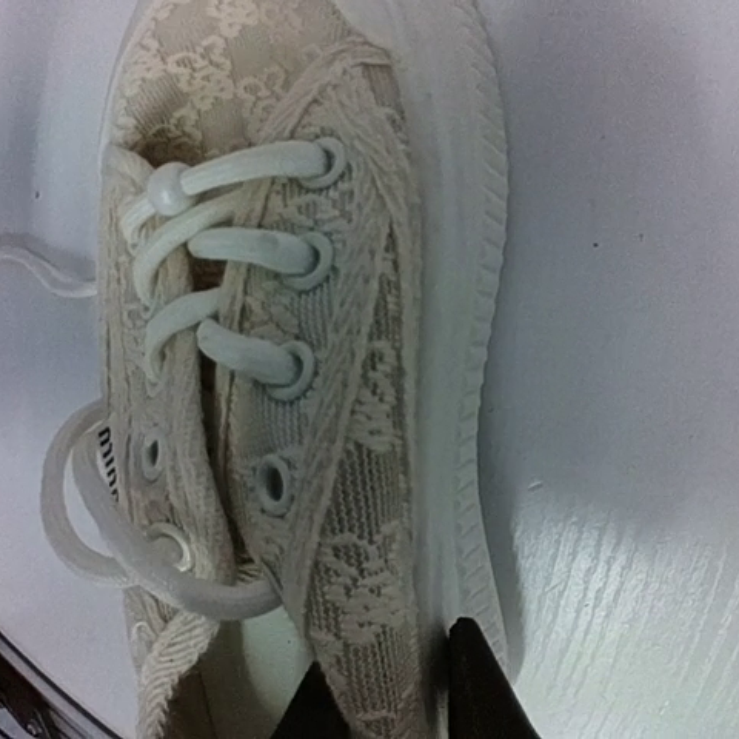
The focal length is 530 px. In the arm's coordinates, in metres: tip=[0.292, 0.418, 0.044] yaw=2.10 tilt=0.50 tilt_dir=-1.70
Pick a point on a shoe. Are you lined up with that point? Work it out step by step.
Shoe: pixel (302, 231)
Going straight down, the gripper lands at: (462, 569)
Gap right in the picture ≈ -0.013 m
Gap up in the picture ≈ 0.075 m
Picture right, in the arm's axes = (cos(yaw), sin(yaw)) = (cos(2.10), sin(2.10)) = (-0.505, 0.863)
Picture up, in the arm's axes = (-sin(yaw), cos(yaw)) = (-0.863, -0.505)
Move = gap right × picture right + gap up × picture up = -0.013 × (-0.505, 0.863) + 0.075 × (-0.863, -0.505) = (-0.058, -0.049) m
Goal = tip + move = (0.292, 0.418) + (-0.058, -0.049) = (0.234, 0.369) m
Length of the move = √((-0.058)² + (-0.049)²) = 0.076 m
Lined up (within 0.02 m)? 0.076 ≥ 0.02, so no
